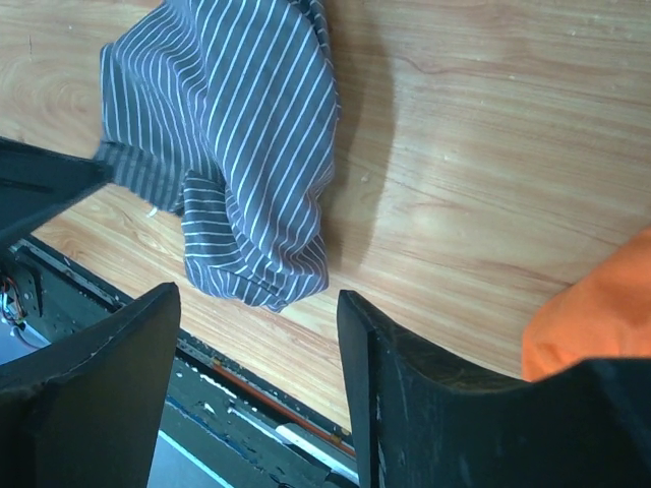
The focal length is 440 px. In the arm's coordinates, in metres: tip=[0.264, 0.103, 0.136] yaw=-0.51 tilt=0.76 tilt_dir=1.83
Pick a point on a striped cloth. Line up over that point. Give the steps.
Striped cloth: pixel (220, 97)
Going straight down, the gripper lands at: (388, 207)
Error right in the image ≈ -0.067 m
Error up in the image ≈ 0.061 m
Image right, in the arm's axes = (cos(yaw), sin(yaw)) = (cos(-0.51), sin(-0.51)) = (0.873, -0.488)
Image up, in the arm's axes = (-sin(yaw), cos(yaw)) = (0.488, 0.873)
Move = error right × image right + error up × image up = -0.067 × (0.873, -0.488) + 0.061 × (0.488, 0.873) = (-0.029, 0.086) m
Target = tip + move = (0.264, 0.103) + (-0.029, 0.086) = (0.235, 0.189) m
Length of the move = √((-0.029)² + 0.086²) = 0.091 m
Already lined up (within 0.02 m)? 0.091 ≥ 0.02, so no
